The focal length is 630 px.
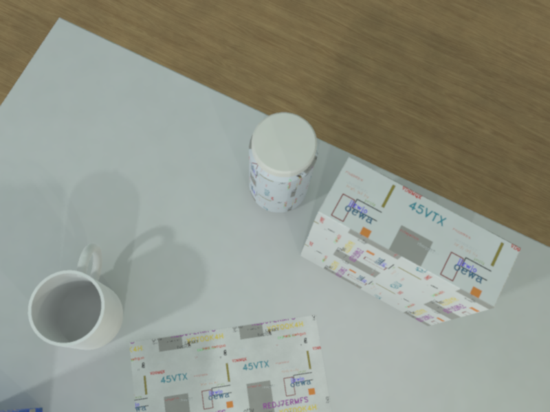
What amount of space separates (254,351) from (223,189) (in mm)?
192

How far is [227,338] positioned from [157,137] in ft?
0.835

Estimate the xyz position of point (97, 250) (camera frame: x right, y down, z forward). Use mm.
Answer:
(-189, 48, 669)

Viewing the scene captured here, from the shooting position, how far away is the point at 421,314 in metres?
0.679

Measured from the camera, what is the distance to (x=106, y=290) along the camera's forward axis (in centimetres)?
65.3

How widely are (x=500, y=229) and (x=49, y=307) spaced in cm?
51.9

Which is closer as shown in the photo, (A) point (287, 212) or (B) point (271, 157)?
(B) point (271, 157)

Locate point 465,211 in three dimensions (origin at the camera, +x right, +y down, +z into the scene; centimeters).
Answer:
(22.8, 0.6, 75.0)

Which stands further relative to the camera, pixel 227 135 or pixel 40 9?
pixel 40 9

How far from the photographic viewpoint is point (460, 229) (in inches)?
21.02

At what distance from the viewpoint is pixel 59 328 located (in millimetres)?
692

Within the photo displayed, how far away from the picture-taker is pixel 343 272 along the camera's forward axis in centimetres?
69.2

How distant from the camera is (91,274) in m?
0.689

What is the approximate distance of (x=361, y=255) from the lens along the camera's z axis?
58.8cm

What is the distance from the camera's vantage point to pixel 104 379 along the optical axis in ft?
2.250

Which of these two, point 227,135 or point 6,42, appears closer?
point 227,135

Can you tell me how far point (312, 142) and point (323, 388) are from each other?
10.87 inches
